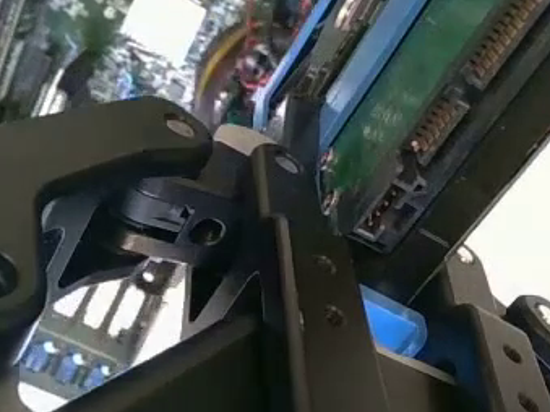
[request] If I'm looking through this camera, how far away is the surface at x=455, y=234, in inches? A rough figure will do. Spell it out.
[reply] Four inches.
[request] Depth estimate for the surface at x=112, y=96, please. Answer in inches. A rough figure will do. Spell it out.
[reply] Eighteen inches.
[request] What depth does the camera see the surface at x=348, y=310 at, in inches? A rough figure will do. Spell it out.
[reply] Three inches.
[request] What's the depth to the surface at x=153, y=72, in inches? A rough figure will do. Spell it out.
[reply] Eighteen inches.
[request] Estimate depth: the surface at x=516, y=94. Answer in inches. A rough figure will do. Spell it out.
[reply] Four inches.
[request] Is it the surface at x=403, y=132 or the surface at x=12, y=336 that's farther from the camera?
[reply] The surface at x=403, y=132.
